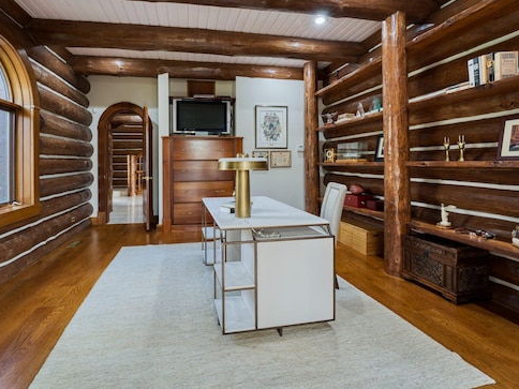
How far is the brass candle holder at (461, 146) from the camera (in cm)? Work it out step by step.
Edge pixels: (461, 134), (461, 161)
True size ~ 24.4 cm
Size in pixels = 161 - 134 = 27 px
Focal length ~ 290 px
Depth = focal length * true size / size in pixels = 290 * 24.4 / 27 = 262.1 cm
